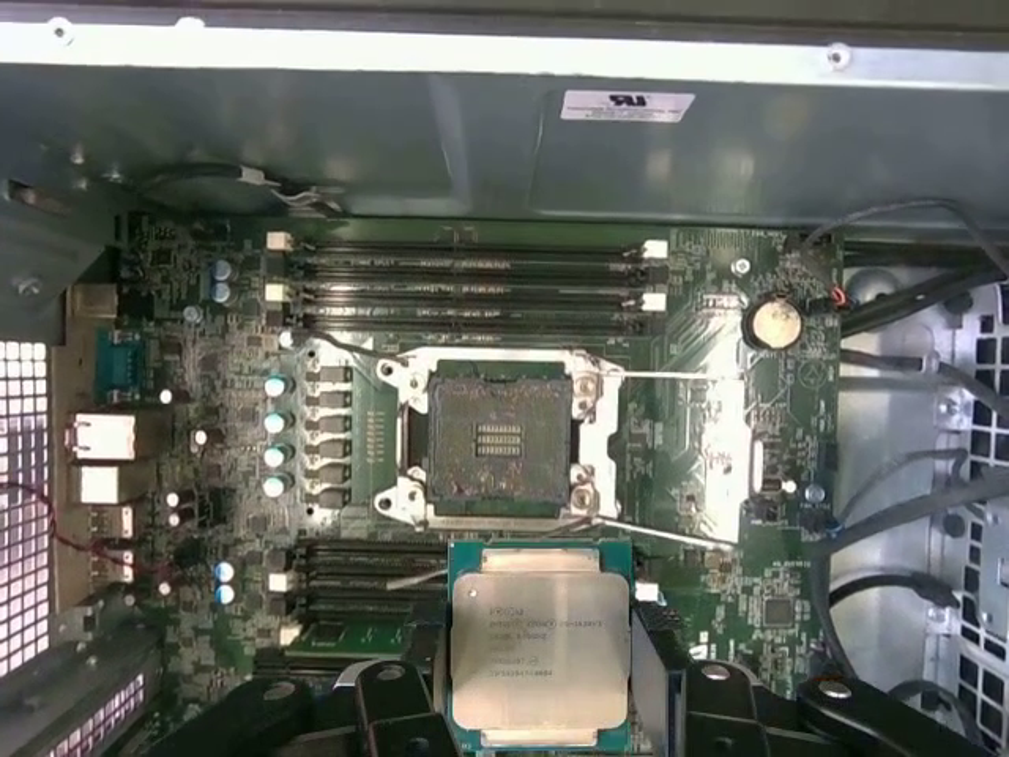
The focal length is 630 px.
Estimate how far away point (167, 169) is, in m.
0.20
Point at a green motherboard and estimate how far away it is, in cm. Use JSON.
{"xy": [694, 292], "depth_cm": 26.3}
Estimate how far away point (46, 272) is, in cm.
19.7
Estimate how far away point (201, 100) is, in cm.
15.1
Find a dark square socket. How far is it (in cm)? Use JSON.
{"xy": [497, 442], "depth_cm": 26.1}
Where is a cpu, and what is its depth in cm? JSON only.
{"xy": [539, 653], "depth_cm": 14.5}
